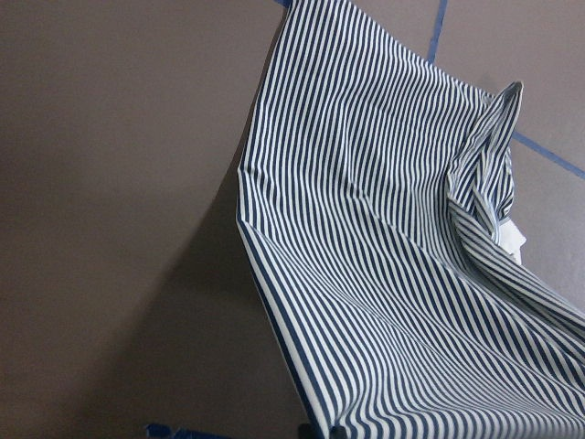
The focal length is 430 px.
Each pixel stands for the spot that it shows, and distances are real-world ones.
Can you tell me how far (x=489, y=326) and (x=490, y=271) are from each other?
66 millimetres

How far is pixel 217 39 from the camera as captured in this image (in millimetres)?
387

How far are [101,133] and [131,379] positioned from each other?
199 millimetres

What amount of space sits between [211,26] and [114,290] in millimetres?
246

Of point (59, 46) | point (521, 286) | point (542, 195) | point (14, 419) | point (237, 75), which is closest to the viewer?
point (14, 419)

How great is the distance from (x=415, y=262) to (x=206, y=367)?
0.721 ft

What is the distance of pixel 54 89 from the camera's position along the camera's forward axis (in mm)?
336

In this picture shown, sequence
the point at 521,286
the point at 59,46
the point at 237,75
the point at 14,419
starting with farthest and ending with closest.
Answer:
the point at 521,286
the point at 237,75
the point at 59,46
the point at 14,419

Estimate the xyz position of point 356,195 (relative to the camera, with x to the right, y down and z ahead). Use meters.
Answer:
(0.063, -0.027, 0.423)

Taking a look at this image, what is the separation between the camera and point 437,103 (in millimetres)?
470

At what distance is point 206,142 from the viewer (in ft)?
1.227

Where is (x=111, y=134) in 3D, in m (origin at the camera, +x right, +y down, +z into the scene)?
(-0.148, -0.071, 0.348)

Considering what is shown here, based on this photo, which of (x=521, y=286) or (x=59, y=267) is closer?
(x=59, y=267)

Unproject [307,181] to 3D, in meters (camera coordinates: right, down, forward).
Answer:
(0.014, -0.038, 0.405)

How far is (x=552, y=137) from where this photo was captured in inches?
21.52

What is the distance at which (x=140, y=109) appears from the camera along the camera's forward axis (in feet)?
1.173

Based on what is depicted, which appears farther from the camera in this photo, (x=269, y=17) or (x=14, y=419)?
(x=269, y=17)

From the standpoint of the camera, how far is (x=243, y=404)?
36.9cm

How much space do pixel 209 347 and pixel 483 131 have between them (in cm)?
38.0

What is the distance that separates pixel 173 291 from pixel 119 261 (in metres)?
0.049

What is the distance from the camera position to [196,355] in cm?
35.8

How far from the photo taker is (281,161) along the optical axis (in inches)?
15.61
